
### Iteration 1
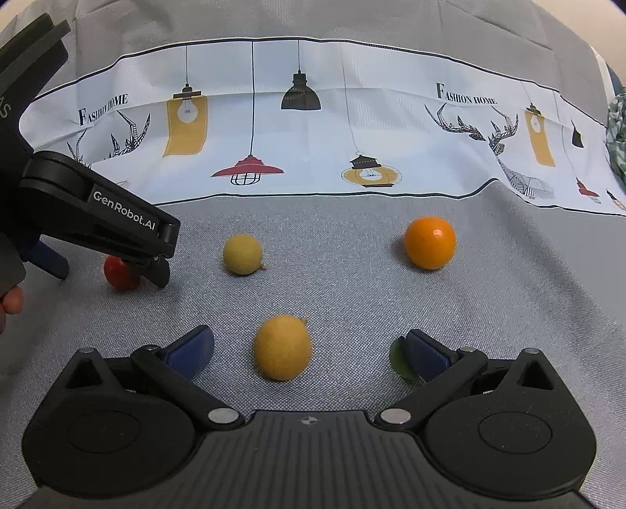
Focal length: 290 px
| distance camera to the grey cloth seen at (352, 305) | 170 mm |
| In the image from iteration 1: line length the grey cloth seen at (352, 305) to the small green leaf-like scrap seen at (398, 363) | 45 mm |

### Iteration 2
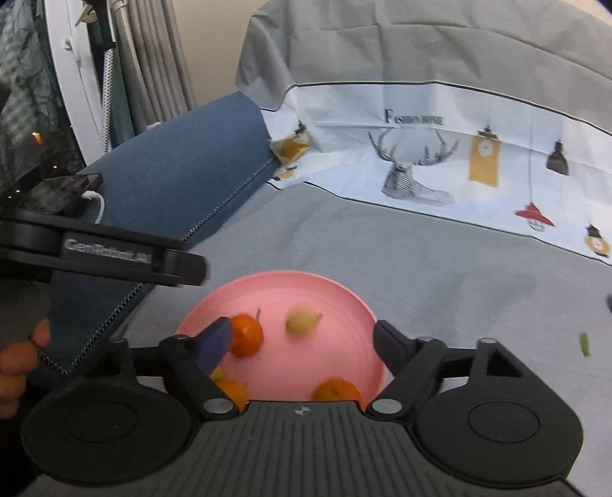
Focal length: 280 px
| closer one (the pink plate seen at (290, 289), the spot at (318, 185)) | The pink plate seen at (290, 289) |
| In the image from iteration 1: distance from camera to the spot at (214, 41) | 322 mm |

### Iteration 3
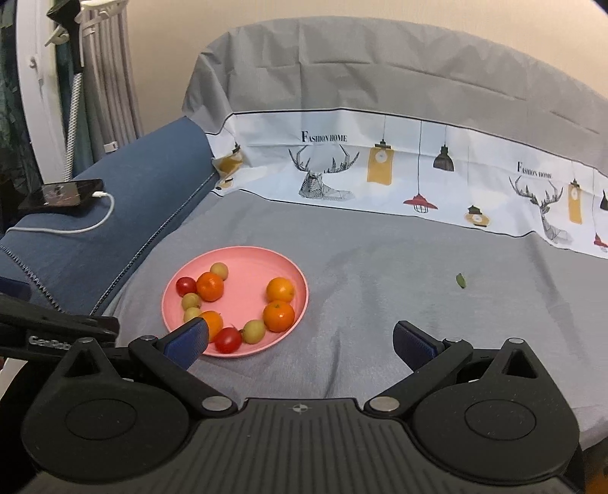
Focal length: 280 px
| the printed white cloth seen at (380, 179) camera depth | 663 mm |
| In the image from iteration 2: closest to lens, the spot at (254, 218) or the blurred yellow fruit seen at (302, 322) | The blurred yellow fruit seen at (302, 322) |
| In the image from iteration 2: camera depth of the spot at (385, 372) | 210 mm |
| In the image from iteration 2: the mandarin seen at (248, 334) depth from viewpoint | 249 mm |
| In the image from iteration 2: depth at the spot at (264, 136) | 503 mm |
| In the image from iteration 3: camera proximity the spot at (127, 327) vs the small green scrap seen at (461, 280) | The spot at (127, 327) |
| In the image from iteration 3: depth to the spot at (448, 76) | 552 mm |
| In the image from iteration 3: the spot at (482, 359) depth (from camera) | 75 mm |
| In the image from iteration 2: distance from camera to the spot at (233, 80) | 792 mm |
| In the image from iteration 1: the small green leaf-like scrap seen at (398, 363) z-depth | 139 mm |
